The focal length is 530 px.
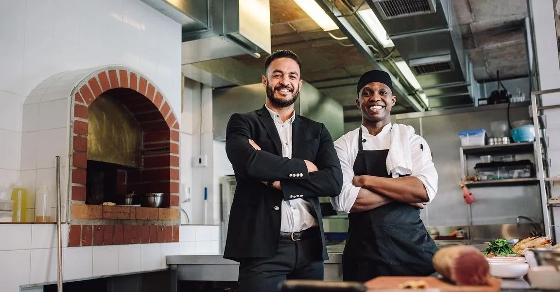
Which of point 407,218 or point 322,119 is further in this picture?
point 322,119

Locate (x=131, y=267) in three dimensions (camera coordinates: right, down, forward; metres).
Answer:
(-0.96, 0.79, 3.41)

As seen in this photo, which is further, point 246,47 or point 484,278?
point 246,47

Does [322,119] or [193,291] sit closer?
[193,291]

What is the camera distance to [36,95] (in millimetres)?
3133

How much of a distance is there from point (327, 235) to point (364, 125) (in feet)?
14.6

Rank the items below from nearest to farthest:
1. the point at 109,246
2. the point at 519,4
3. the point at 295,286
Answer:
the point at 295,286
the point at 109,246
the point at 519,4

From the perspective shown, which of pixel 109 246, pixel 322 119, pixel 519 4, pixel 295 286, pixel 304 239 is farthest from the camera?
pixel 322 119

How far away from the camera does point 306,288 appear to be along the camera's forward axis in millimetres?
1015

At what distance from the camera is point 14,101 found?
3.09m

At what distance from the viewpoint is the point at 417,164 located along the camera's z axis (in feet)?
7.29

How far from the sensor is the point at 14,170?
3.10 metres

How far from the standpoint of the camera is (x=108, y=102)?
3820mm

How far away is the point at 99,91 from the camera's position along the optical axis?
331 centimetres

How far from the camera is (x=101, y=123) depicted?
3738mm

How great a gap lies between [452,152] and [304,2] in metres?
2.91

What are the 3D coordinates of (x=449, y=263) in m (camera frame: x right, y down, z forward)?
(0.37, 0.25, 1.14)

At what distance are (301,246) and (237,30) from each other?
2739mm

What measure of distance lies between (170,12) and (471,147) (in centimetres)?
362

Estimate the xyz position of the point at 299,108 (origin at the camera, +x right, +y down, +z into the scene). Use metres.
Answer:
(0.23, -0.44, 6.22)

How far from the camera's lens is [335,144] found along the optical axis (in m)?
2.36

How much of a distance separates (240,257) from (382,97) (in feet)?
3.10

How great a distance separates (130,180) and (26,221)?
1.14 metres
